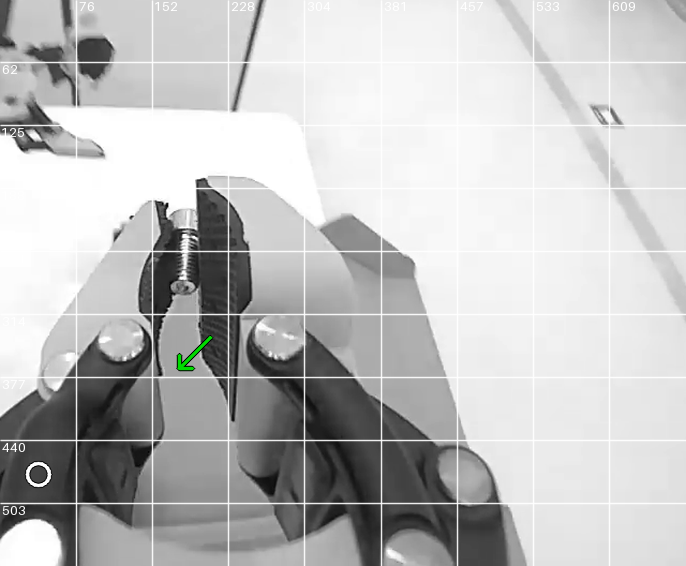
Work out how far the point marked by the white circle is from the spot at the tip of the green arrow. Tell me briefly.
roughly 0.54 metres
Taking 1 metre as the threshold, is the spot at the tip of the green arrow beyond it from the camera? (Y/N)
N
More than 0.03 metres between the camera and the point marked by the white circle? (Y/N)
Y
